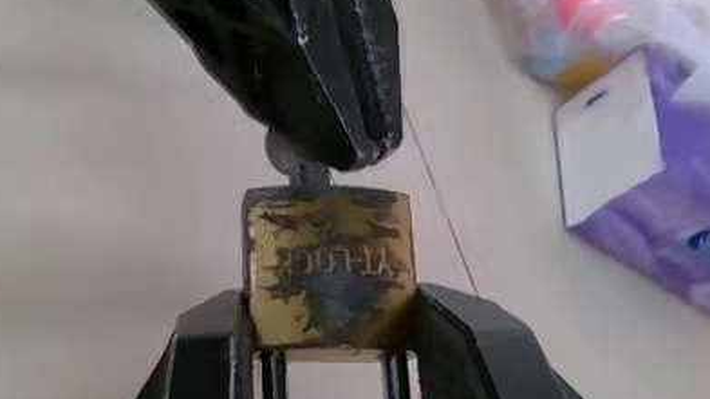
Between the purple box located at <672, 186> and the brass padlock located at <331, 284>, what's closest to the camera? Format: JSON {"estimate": "brass padlock"}
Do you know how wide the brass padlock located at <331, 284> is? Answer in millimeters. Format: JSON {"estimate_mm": 23}
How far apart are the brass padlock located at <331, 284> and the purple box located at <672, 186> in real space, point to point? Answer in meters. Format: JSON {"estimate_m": 0.288}
